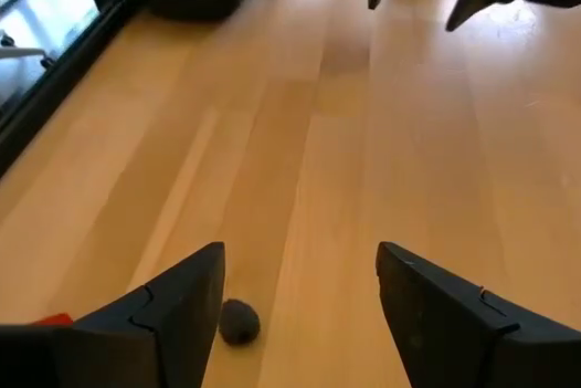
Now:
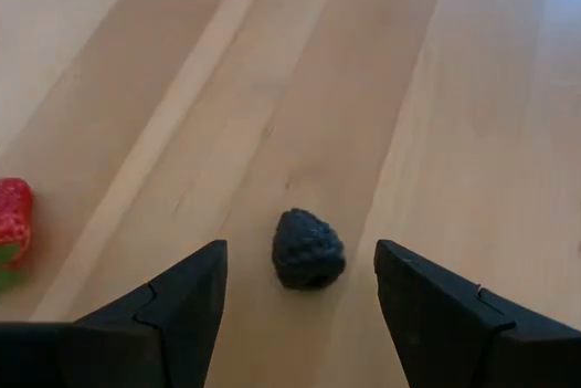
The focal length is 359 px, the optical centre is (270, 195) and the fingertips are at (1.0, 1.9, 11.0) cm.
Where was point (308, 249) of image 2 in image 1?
[236, 321]
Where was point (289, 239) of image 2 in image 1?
[228, 316]
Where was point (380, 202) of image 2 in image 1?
[281, 289]
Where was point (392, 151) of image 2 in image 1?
[286, 257]
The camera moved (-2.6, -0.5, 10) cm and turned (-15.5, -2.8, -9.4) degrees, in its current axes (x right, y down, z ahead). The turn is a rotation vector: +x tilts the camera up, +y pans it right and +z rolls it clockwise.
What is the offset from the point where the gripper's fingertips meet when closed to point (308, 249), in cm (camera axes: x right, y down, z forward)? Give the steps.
Same point in image 1: (236, 321)
Lens distortion: small
Corrected for the turn = (236, 321) rotated by (15.5, 2.8, 9.4) degrees = (244, 214)
Disparity in x = 244 − 308 = -64 px
Pixels from centre = 244 − 270 = -26 px
Depth = (focal length × move right − pixels from centre × move ahead) / disparity = (359 × (-2.6) − (-26) × 10) / (-64) = (-933.4 − (-260)) / (-64) = -673.4 / (-64) = 10.5 cm
Right of the camera = (x − centre x) × depth / focal length = (308 − 270) × 10.5 / 359 = 1.1 cm
Down from the camera = (y − centre y) × depth / focal length = (249 − 195) × 10.5 / 359 = 1.6 cm
From the fingertips = (right, down, depth) − fingertips = (1.1, 1.6, 10.5) − (1.0, 1.9, 11.0) = (0.1, -0.3, -0.5) cm
Would the fingertips close on that exact spot? yes
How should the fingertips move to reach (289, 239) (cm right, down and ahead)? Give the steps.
Same point in image 1: (228, 316)
Lens distortion: small
Corrected for the turn = (228, 316) rotated by (15.5, 2.8, 9.4) degrees = (237, 208)
Disparity in x = 237 − 289 = -52 px
Pixels from centre = 237 − 270 = -33 px
Depth = (focal length × move right − pixels from centre × move ahead) / disparity = (359 × (-2.6) − (-33) × 10) / (-52) = (-933.4 − (-330)) / (-52) = -603.4 / (-52) = 11.6 cm
Right of the camera = (x − centre x) × depth / focal length = (289 − 270) × 11.6 / 359 = 0.6 cm
Down from the camera = (y − centre y) × depth / focal length = (239 − 195) × 11.6 / 359 = 1.4 cm
From the fingertips = (right, down, depth) − fingertips = (0.6, 1.4, 11.6) − (1.0, 1.9, 11.0) = (-0.4, -0.5, 0.6) cm
Would the fingertips close on that exact spot? maybe
